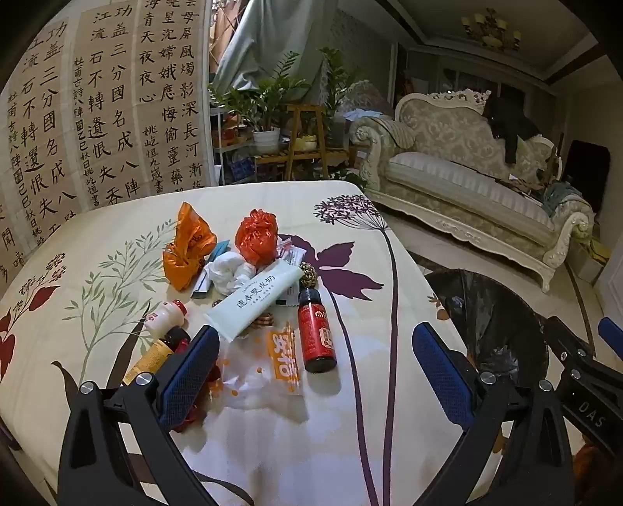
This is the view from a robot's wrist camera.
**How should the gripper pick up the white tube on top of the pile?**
Grip it gently across its narrow width and lift it straight up, so it isn't squeezed hard and the items under it aren't disturbed.

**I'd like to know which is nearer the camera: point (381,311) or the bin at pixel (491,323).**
point (381,311)

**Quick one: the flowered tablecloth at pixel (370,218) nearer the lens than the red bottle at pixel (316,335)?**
nope

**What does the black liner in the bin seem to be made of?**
Thin, shiny plastic

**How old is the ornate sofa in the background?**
I can't tell the sofa's age from a photo.

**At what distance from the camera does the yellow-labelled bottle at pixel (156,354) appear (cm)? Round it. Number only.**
14

